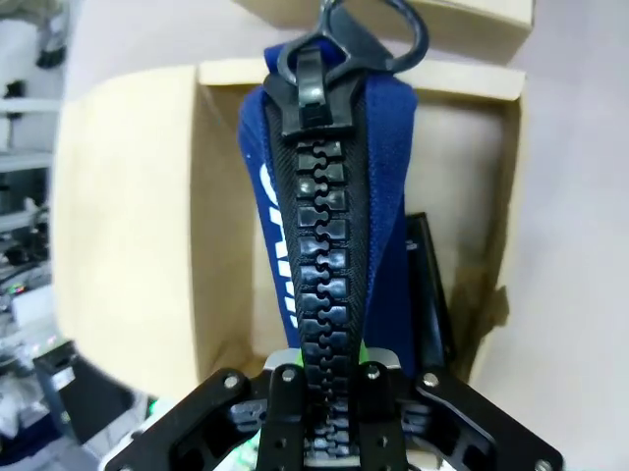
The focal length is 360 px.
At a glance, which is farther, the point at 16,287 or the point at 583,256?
the point at 16,287

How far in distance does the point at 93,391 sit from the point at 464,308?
6.595 ft

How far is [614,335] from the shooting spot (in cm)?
20.9

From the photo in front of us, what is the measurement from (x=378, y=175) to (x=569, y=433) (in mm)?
324

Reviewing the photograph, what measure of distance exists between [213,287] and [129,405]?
214.7cm

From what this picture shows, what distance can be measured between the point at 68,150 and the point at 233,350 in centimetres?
23.2

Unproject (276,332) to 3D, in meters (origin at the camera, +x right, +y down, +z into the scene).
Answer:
(-0.033, 0.078, 0.302)

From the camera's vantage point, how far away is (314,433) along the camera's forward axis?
9.7 centimetres

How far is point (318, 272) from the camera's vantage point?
0.301 ft

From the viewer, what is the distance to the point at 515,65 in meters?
0.199

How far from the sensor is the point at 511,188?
0.524ft

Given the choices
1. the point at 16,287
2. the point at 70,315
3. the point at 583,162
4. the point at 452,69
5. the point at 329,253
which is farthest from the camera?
the point at 16,287

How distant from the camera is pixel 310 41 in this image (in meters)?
0.101

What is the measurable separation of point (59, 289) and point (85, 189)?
0.122m

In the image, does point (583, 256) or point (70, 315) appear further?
point (70, 315)

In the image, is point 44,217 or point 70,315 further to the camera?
point 44,217

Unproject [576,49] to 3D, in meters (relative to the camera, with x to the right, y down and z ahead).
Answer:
(0.187, -0.138, 0.179)

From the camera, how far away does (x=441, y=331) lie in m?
0.244

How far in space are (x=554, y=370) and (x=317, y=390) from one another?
245 millimetres

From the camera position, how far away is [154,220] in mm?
217

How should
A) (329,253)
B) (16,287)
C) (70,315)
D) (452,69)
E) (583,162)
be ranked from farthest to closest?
(16,287)
(70,315)
(583,162)
(452,69)
(329,253)

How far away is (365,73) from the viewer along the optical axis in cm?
9.9

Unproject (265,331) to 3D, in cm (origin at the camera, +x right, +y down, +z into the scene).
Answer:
(-4.3, 7.8, 30.5)
